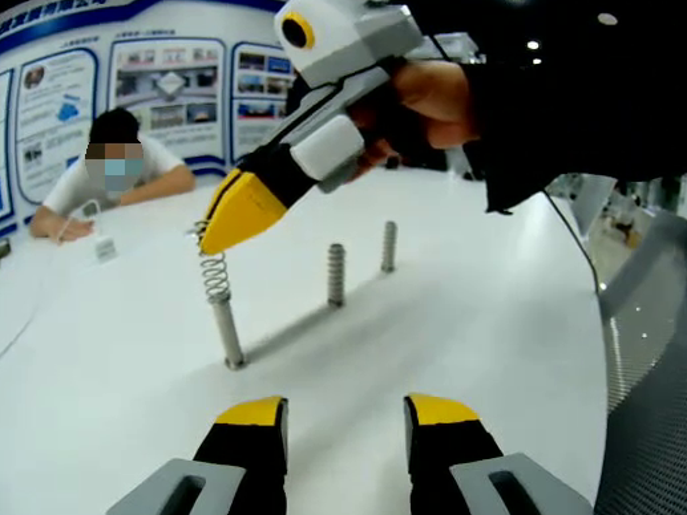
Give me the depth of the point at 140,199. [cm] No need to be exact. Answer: 78
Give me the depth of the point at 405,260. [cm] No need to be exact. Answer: 36
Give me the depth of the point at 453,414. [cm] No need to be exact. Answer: 8
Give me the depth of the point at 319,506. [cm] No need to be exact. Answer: 9
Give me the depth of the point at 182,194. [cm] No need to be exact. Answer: 85
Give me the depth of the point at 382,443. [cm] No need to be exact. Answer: 13
